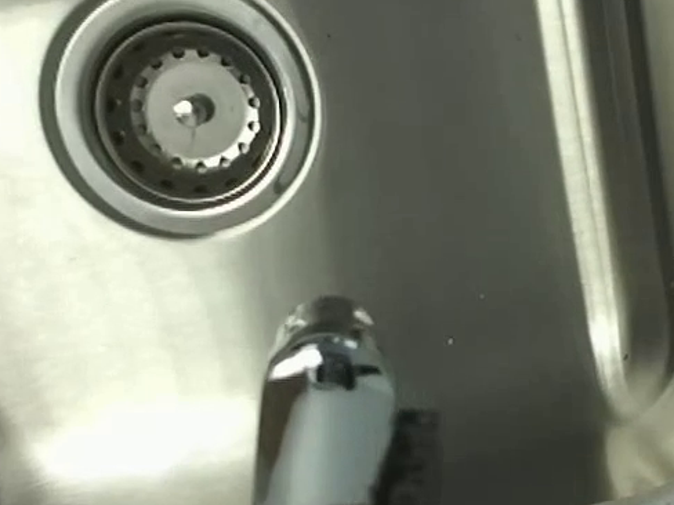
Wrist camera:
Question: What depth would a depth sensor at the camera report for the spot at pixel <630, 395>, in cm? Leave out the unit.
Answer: 46.7

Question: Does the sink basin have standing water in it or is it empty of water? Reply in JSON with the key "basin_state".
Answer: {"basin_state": "empty of water"}

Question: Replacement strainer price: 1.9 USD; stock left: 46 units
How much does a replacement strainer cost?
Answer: 1.9 USD

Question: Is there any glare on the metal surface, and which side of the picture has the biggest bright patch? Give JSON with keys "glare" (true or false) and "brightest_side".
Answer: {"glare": true, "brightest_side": "left"}

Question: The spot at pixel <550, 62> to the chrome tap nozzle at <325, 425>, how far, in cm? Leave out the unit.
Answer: 31.4

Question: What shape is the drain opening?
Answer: The drain opening is round.

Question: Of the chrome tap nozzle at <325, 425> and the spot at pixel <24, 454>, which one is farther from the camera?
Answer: spot at pixel <24, 454>

